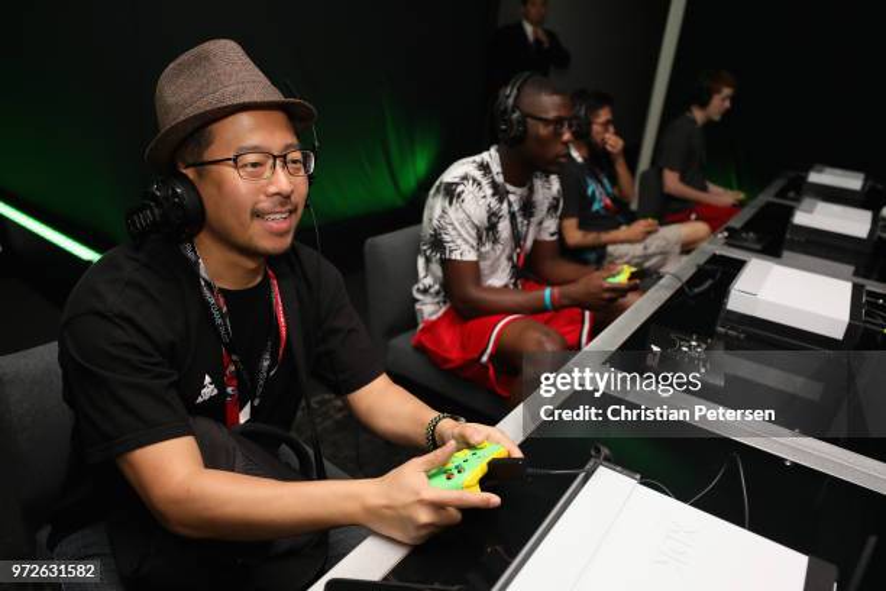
> Taking depth into account, what's the distance between the gray fedora hat seen at (212, 96) and the surface at (256, 401)? Measure in centimeters.
Approximately 46.8 cm
> Determine whether the gray fedora hat seen at (212, 96) is located at a distance greater than 200 cm from the camera.
No
> How far does the camera sit from the man wearing glasses seen at (508, 251)? Measure in centimeters.
Approximately 188.3 cm
